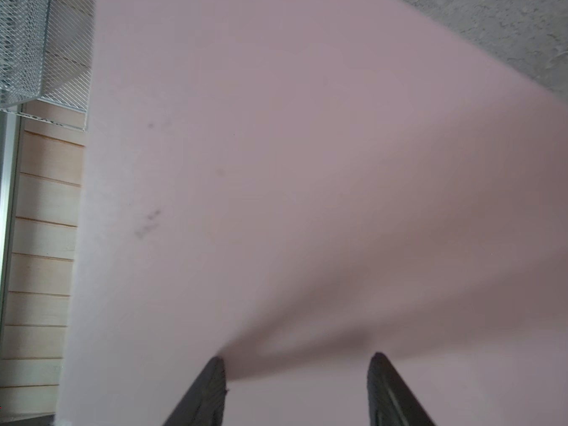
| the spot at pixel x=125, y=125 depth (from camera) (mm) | 67 |
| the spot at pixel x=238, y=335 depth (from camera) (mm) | 94 |
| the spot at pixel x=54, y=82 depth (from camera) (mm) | 408 |
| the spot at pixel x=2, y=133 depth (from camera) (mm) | 415 |
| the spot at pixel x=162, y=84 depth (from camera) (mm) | 65 |
